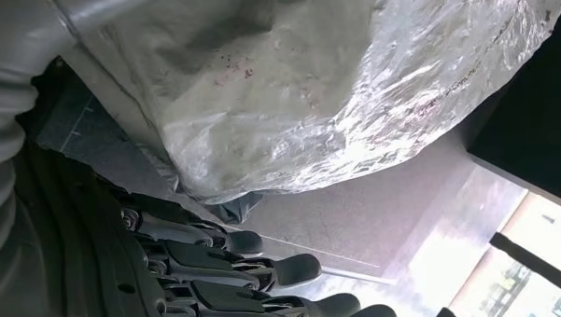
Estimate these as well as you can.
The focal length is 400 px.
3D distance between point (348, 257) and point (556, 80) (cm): 22.5
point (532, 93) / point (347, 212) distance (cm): 19.8
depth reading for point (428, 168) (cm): 32.5
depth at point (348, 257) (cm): 30.5
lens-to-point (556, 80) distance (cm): 32.1
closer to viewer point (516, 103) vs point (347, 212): point (347, 212)
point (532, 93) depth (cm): 33.0
